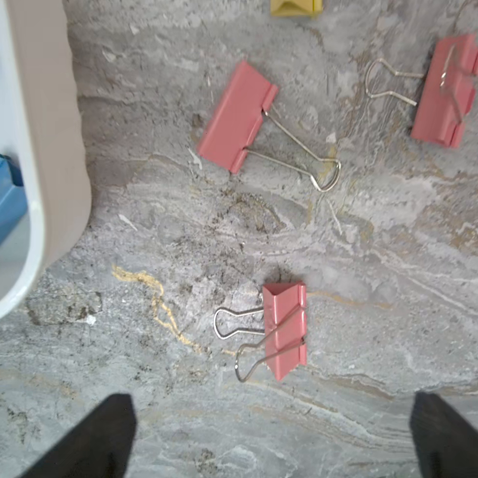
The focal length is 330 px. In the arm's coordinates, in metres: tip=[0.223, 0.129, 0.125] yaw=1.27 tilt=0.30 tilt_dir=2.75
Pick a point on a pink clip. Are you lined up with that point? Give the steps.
Pink clip: pixel (284, 330)
Spot straight below the gripper: (272, 277)
Gap right in the image ≈ 0.007 m
Gap up in the image ≈ -0.026 m
Image right, in the arm's axes = (cos(yaw), sin(yaw)) = (cos(1.27), sin(1.27)) = (0.296, 0.955)
Image up, in the arm's axes = (-sin(yaw), cos(yaw)) = (-0.955, 0.296)
Move = gap right · image right + gap up · image up = 0.007 · (0.296, 0.955) + (-0.026) · (-0.955, 0.296) = (0.027, -0.001) m
Goal = tip + move = (0.223, 0.129) + (0.027, -0.001) = (0.250, 0.128) m
Distance to move = √(0.027² + (-0.001)²) = 0.027 m
Lined up (within 0.02 m)? 0.027 ≥ 0.02, so no
